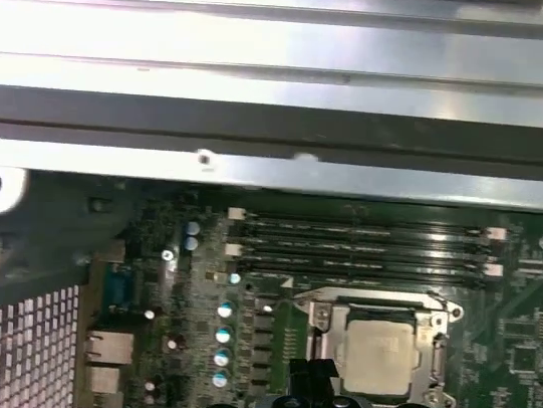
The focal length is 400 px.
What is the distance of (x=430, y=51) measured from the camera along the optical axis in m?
0.27

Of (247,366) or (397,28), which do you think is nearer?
(247,366)

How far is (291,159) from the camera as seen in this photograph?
9.2 centimetres

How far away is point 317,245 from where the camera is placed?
240mm

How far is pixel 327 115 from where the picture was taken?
9.1 cm

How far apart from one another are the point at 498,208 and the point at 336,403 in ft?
0.23

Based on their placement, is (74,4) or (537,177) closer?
(537,177)

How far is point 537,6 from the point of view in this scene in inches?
10.51

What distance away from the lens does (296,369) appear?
14.1 cm

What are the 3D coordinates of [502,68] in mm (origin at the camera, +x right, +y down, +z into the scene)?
(157, -92, 267)

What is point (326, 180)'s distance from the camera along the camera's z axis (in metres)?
0.09

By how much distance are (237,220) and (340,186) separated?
0.14m

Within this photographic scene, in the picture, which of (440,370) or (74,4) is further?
(74,4)

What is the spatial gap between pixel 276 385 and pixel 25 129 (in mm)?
201

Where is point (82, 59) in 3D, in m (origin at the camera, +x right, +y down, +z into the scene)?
(-0.123, -0.094, 0.266)

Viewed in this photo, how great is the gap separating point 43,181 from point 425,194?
3.76 inches

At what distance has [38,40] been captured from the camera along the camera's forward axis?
26.4 centimetres

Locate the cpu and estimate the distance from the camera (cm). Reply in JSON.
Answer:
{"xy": [375, 354], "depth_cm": 22.9}
